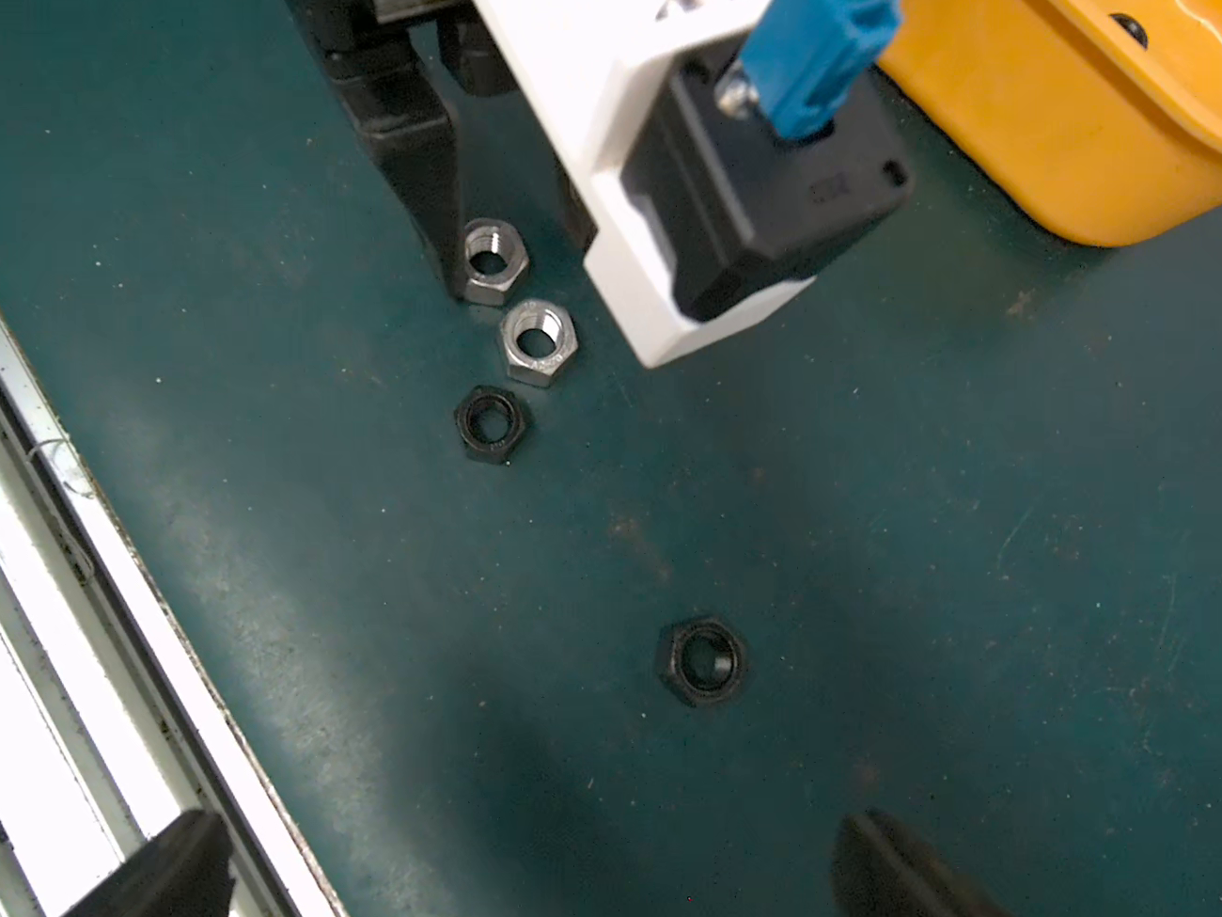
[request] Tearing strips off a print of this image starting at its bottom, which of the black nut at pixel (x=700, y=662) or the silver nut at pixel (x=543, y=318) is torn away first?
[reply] The black nut.
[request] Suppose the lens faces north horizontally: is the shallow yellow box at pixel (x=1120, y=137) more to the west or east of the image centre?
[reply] East.
